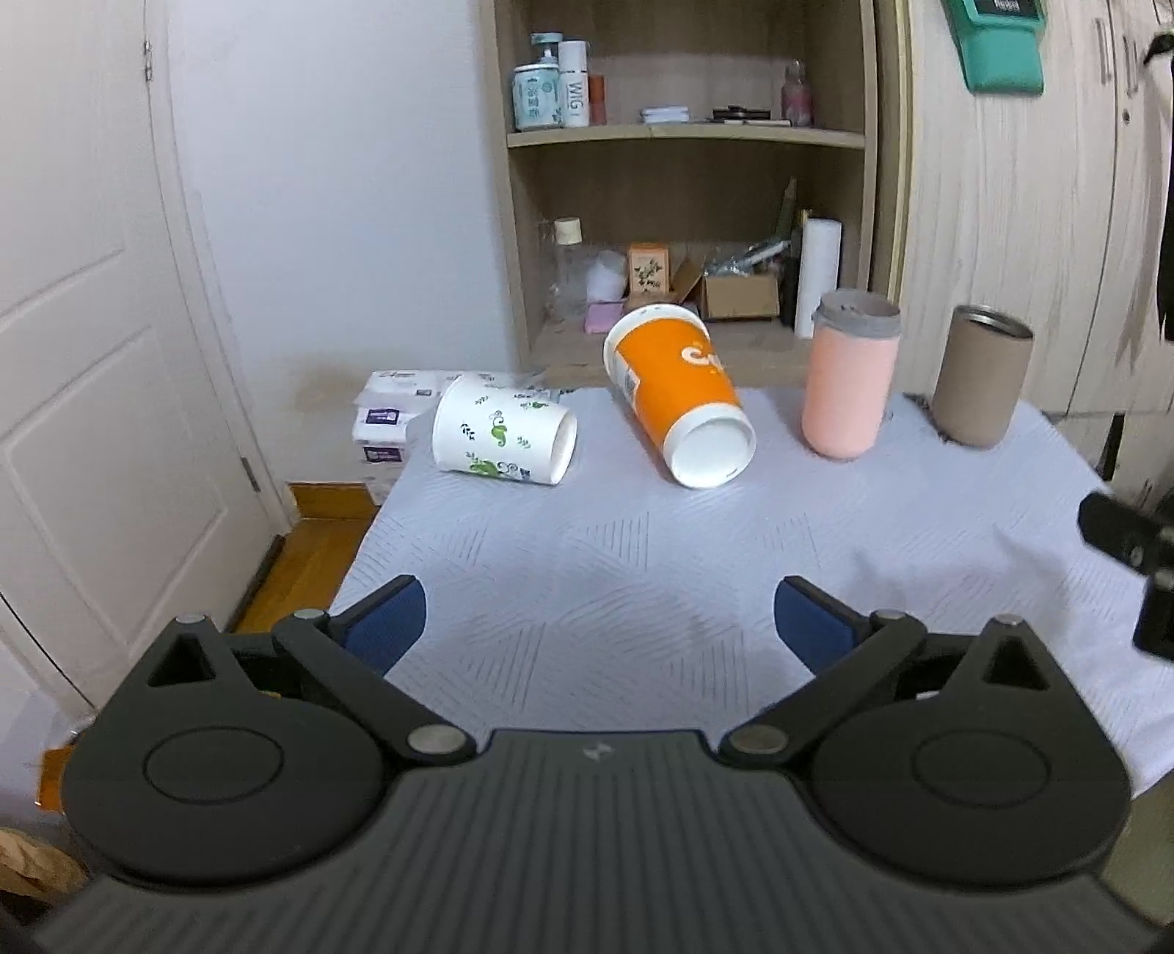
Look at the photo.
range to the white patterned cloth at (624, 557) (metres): 0.314
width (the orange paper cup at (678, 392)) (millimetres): 71
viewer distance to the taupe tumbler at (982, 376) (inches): 13.7
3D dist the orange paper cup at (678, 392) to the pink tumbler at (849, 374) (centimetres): 12.0
